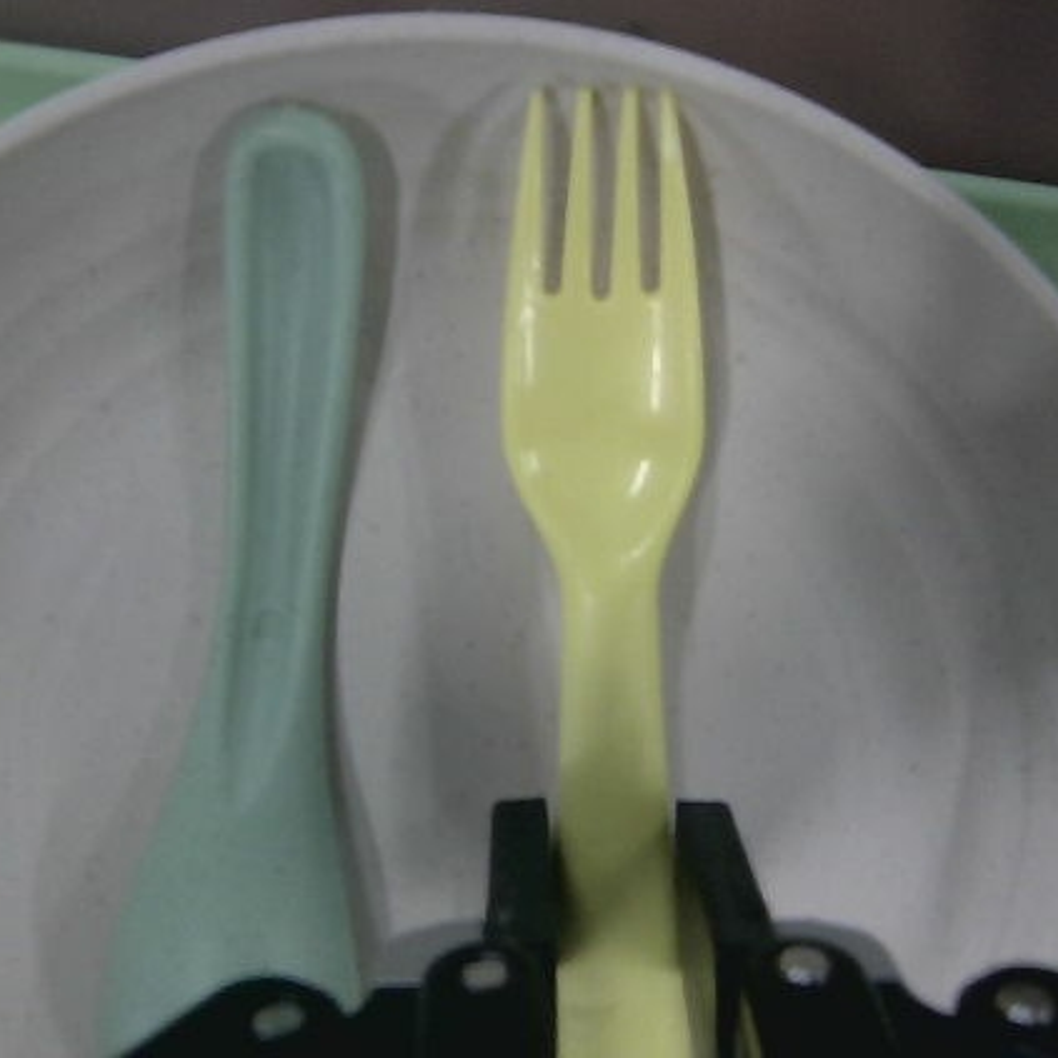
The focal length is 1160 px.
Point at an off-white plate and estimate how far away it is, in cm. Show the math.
Position in the image: (956, 701)
Edge pixels: (461, 17), (482, 885)
Apparent size = √((482 - 461)² + (885 - 17)²) = 868 px
True size ≈ 11.3 cm
Distance from the camera = focal length · true size / apparent size = 1160 · 11.3 / 868 = 15.1 cm
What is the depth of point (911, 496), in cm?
15.8
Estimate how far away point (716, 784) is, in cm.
16.3
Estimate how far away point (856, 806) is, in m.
0.165
